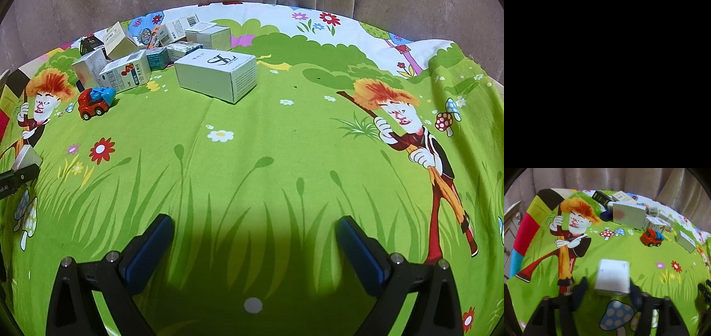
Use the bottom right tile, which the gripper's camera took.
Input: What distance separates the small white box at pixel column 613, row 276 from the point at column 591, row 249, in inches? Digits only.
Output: 3.4
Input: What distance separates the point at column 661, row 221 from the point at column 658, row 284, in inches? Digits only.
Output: 7.7
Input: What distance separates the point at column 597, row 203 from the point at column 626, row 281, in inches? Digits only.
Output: 10.4
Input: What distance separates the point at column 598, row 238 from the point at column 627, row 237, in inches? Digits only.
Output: 2.7
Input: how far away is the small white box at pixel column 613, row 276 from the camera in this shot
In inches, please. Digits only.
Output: 3.7
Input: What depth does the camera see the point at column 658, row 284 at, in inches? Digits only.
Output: 4.5
